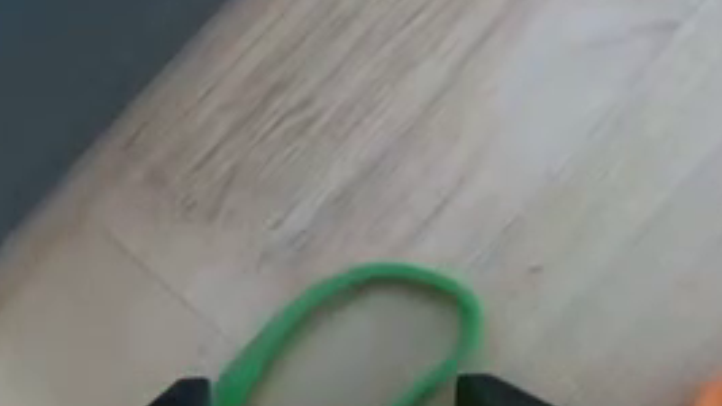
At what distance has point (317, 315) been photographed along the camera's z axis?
0.380 ft

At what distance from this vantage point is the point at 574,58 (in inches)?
4.92

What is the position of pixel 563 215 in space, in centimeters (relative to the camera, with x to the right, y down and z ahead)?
(2.6, 0.2, 11.9)

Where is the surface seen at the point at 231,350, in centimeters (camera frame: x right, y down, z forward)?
(-1.8, 2.0, 11.5)

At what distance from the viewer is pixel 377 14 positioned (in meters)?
0.127

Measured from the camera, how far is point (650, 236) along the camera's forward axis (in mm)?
118

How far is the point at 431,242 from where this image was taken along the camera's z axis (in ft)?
0.389

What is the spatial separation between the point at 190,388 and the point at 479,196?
4.7 centimetres

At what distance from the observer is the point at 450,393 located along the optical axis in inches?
4.46

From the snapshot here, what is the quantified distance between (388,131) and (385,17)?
0.056 ft

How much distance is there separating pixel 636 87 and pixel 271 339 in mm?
59

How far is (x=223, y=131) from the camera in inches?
4.84

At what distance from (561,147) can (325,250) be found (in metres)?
0.034

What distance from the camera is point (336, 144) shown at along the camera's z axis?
12.2 centimetres

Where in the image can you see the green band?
[352,391]
